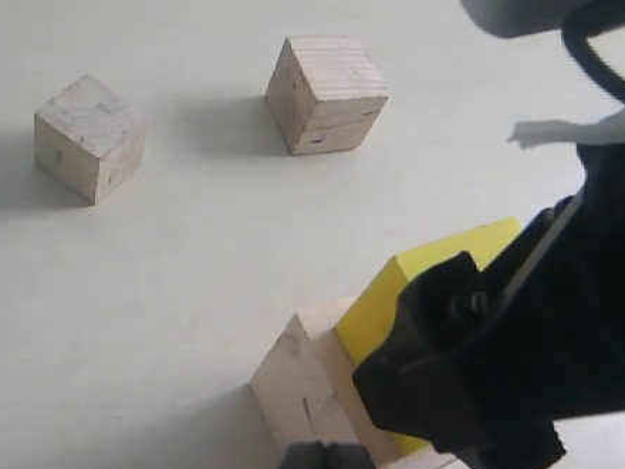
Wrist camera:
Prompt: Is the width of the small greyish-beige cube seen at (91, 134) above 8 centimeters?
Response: No

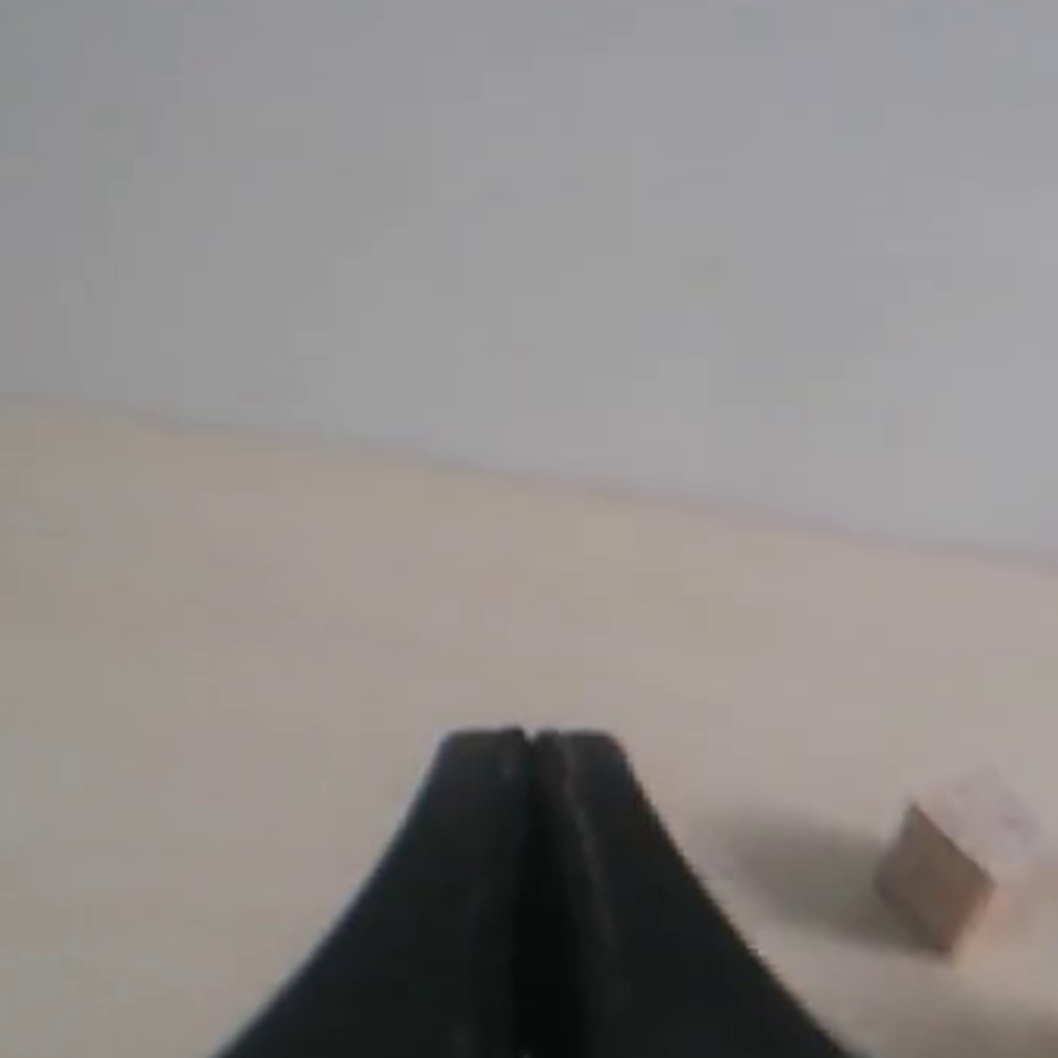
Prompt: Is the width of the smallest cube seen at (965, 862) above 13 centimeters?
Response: No

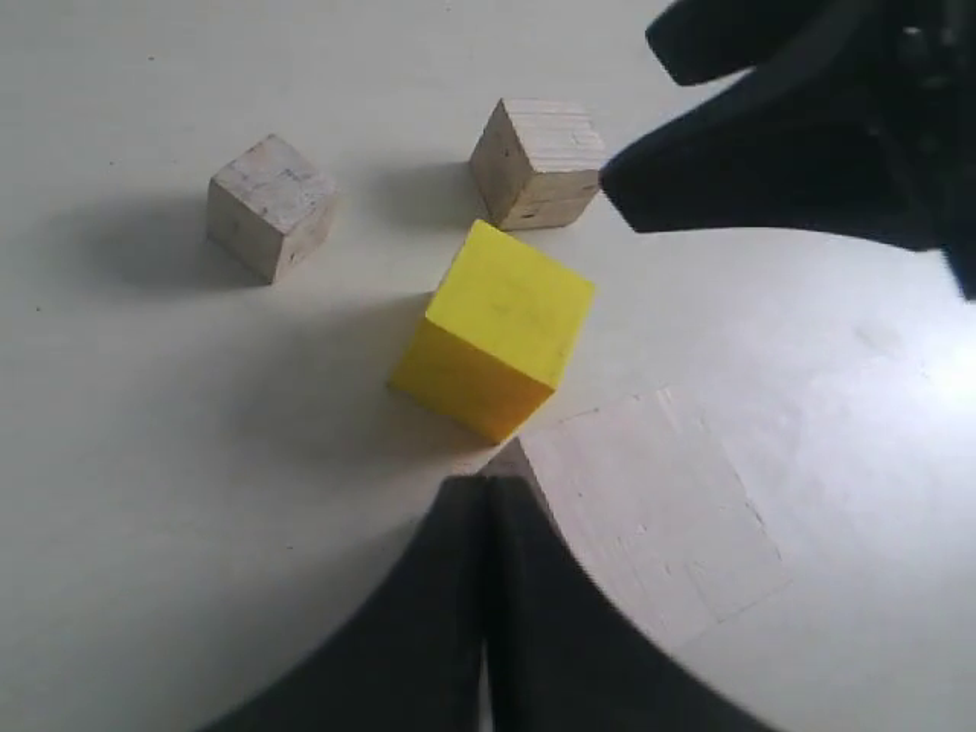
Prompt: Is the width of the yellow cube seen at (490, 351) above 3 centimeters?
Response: Yes

